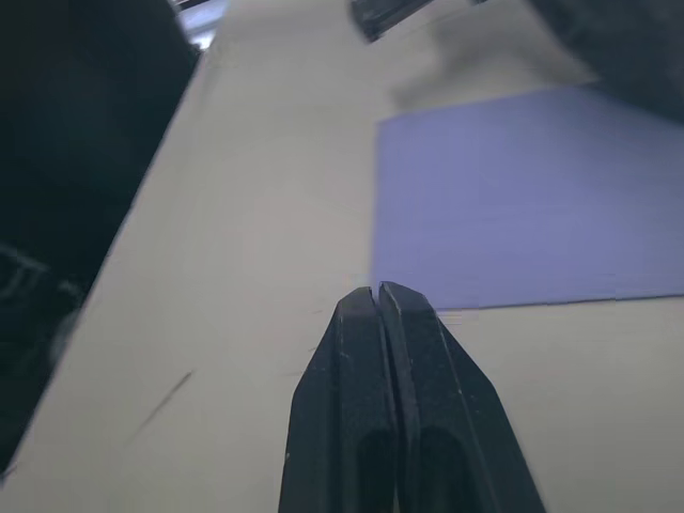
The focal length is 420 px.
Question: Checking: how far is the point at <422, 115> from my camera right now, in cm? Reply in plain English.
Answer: 15.3 cm, roughly.

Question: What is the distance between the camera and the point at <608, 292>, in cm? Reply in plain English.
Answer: The camera is 9.6 cm from the point at <608, 292>.

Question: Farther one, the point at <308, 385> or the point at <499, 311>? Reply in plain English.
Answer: Probably the point at <499, 311>.

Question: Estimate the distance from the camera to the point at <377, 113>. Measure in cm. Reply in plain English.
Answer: That's 16.2 cm.

